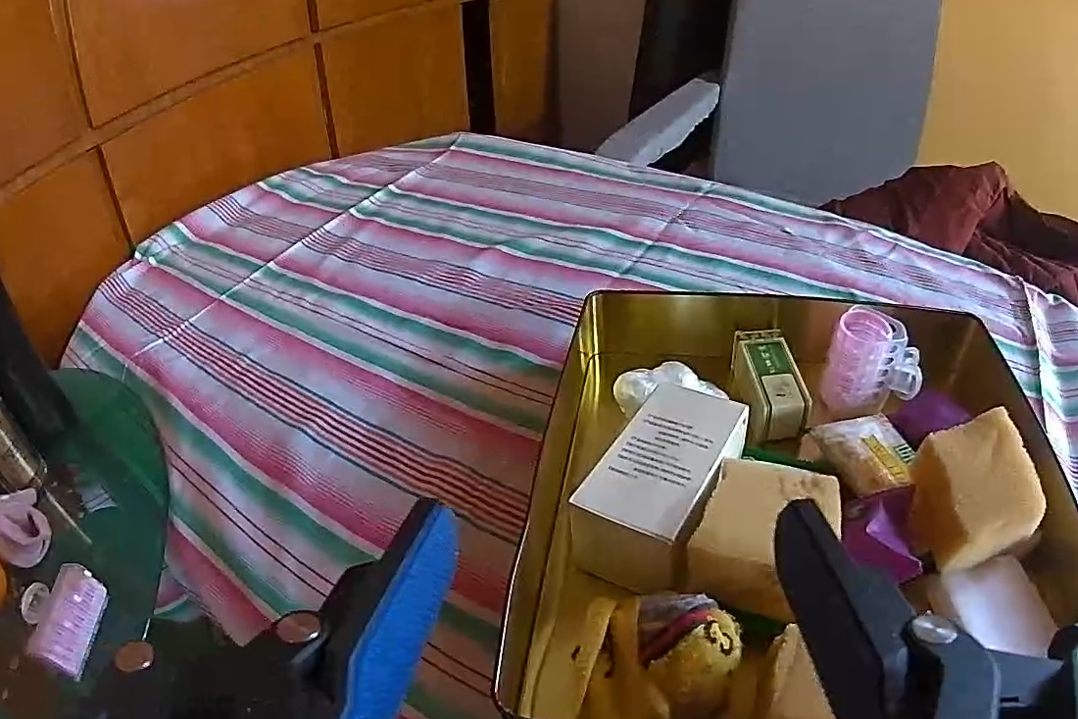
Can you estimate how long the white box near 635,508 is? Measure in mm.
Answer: I'd put the white box near 635,508 at 106 millimetres.
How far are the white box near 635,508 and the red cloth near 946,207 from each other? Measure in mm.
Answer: The distance is about 574 millimetres.
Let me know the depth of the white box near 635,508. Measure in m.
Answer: Somewhere near 0.253 metres.
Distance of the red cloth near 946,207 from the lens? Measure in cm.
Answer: Somewhere near 61.6 centimetres.
